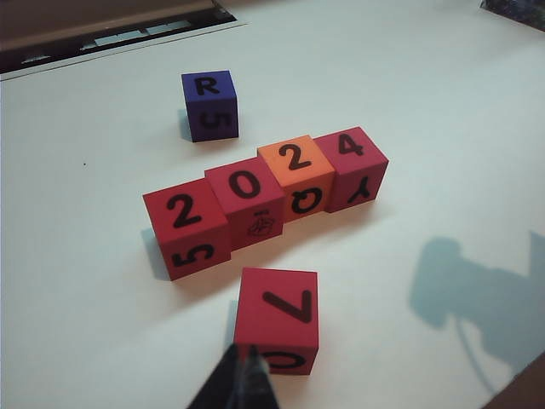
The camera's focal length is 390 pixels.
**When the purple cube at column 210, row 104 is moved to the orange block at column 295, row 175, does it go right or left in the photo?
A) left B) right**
B

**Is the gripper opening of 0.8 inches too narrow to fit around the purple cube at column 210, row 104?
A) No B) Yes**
B

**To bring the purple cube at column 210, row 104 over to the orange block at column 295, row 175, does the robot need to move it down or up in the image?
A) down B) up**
A

